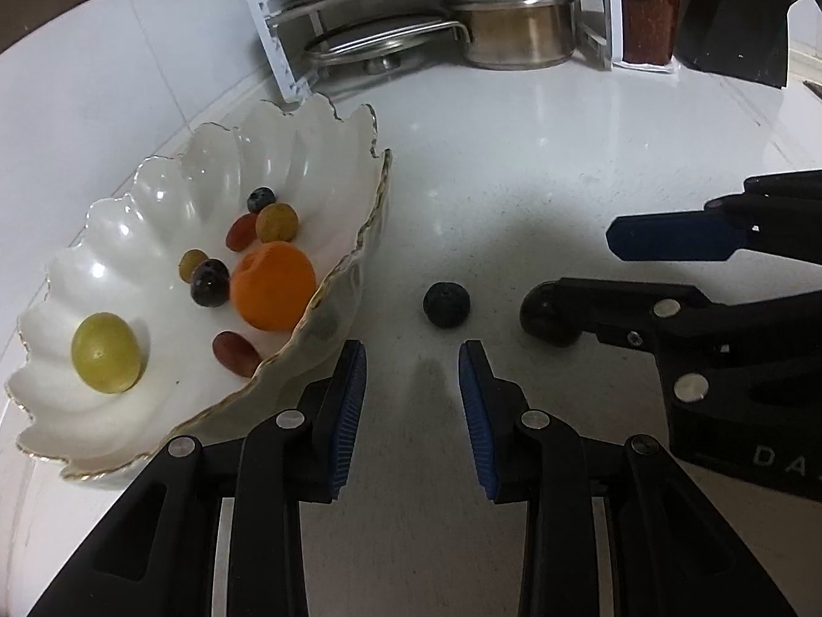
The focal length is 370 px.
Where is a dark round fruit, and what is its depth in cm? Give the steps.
Pixel: (447, 299)
Edge pixels: (422, 305), (470, 305)
Apparent span = 470 - 422 = 48 px
Real span ≈ 2.2 cm
Distance from the camera = focal length * real span / apparent span = 370 * 2.2 / 48 = 17.0 cm
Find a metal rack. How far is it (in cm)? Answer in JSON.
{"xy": [273, 6], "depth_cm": 34.8}
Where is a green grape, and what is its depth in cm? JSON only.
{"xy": [106, 356], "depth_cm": 15.0}
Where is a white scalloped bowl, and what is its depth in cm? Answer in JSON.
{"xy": [320, 163], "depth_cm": 23.4}
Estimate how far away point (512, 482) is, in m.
0.065
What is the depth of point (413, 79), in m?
0.420
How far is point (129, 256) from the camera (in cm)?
23.9
